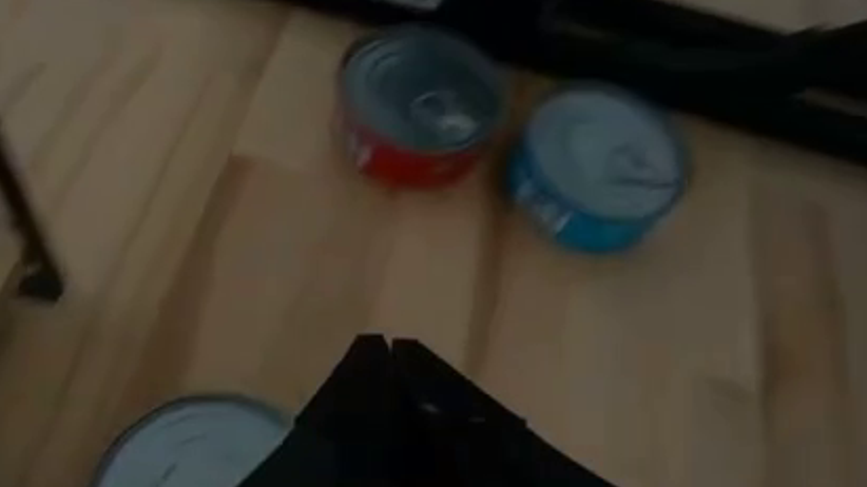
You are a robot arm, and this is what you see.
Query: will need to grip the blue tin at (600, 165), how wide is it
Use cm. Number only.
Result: 8.1
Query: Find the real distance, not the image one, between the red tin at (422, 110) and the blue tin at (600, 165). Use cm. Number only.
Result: 9.0
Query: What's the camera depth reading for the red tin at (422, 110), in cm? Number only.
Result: 33.7
